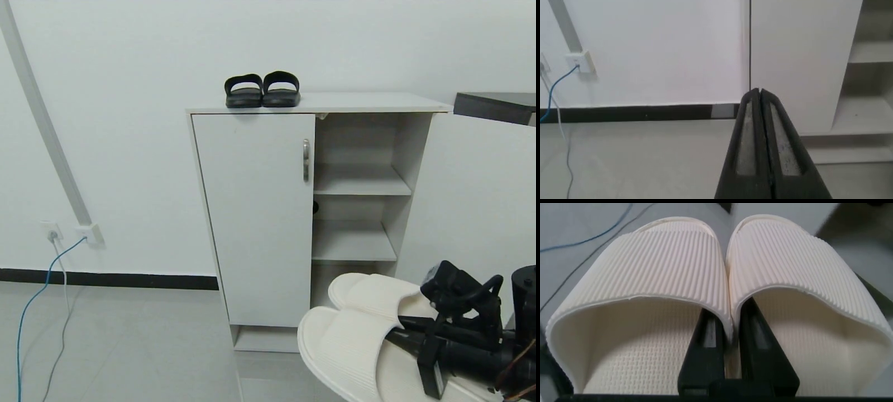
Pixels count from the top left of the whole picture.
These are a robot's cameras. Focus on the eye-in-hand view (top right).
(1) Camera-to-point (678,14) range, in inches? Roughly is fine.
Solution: 30 in
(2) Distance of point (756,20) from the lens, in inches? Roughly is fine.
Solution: 20 in
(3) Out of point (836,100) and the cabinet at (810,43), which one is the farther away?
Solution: Point (836,100)
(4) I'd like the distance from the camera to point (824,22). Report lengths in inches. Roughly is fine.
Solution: 20 in
